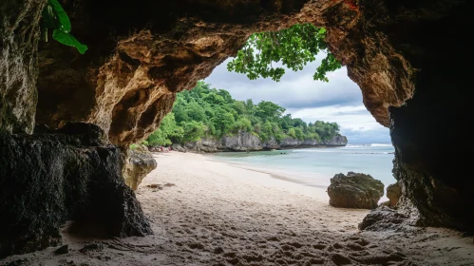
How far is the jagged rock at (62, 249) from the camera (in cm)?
247.7
